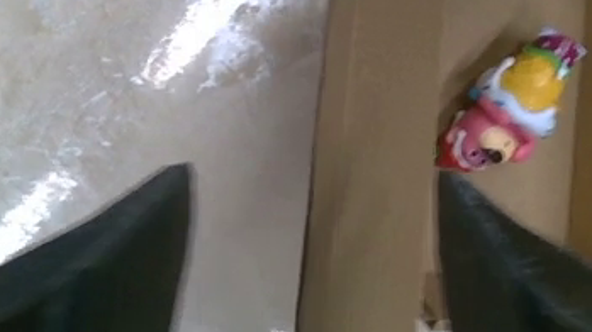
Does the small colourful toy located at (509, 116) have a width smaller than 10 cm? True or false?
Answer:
True
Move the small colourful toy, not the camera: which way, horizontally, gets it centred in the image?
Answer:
left
